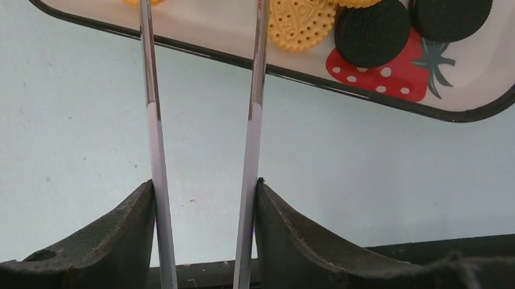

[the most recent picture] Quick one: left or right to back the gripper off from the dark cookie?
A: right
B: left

B: left

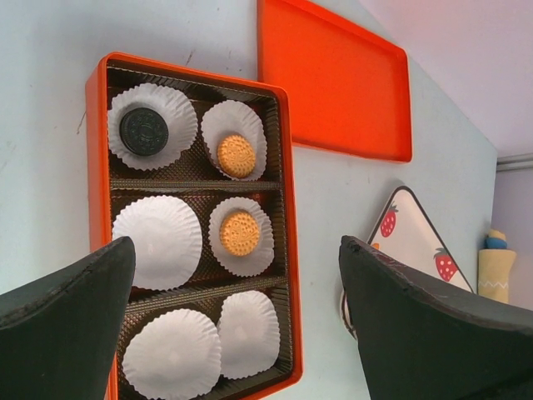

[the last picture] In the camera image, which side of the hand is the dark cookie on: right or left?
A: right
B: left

B: left

